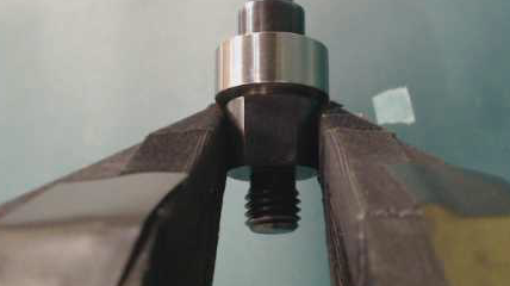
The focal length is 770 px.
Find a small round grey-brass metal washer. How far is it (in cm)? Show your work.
Location: (253, 57)
Endpoints: (271, 32), (271, 82)
Size in the image = 82 - 32 = 50 px
Physical size ≈ 1.0 cm
Distance from the camera = focal length × physical size / size in the image = 770 × 1.0 / 50 = 15.4 cm
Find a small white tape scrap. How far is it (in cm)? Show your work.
Location: (393, 109)
Endpoints: (375, 112), (412, 103)
Size in the image = √((412 - 375)² + (112 - 103)²) = 38 px
Physical size ≈ 1.1 cm
Distance from the camera = focal length × physical size / size in the image = 770 × 1.1 / 38 = 22.3 cm
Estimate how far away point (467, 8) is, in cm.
23.4
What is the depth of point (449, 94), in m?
0.228
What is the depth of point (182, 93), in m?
0.252
